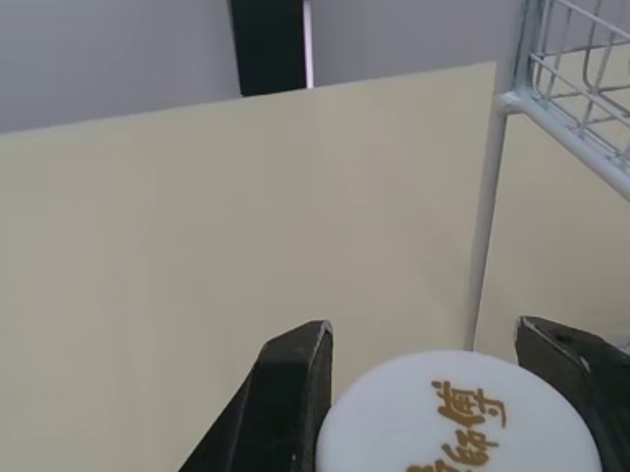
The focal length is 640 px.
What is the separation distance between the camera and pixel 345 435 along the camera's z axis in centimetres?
6.8

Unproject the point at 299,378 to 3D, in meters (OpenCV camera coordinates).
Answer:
(-0.002, 0.017, 0.078)

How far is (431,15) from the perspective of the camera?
2.260 feet

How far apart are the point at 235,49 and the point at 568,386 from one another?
0.596 metres

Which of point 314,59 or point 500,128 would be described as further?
point 314,59

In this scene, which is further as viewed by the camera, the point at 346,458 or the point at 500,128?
the point at 500,128

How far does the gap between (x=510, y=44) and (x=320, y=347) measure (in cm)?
9.4

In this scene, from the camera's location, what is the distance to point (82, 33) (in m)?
0.597

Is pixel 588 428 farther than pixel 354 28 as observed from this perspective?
No

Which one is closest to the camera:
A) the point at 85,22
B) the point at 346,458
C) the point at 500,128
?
the point at 346,458

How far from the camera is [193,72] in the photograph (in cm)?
64.6

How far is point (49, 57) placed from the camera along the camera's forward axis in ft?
1.967

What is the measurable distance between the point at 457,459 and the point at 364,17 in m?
0.652

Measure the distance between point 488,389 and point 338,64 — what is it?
2.118 feet

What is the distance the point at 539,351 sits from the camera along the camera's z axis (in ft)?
0.284

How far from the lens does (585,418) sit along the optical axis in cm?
7.1

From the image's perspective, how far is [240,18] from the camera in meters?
0.616

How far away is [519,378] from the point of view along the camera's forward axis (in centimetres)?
7.3

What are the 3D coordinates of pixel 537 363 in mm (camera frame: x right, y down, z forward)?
(31, 18, 87)

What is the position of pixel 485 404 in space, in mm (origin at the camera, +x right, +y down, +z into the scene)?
(19, 19, 70)

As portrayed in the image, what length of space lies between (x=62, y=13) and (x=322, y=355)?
57.8 cm

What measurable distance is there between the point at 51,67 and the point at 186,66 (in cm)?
11.9

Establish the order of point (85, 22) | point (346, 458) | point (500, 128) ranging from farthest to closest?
point (85, 22)
point (500, 128)
point (346, 458)
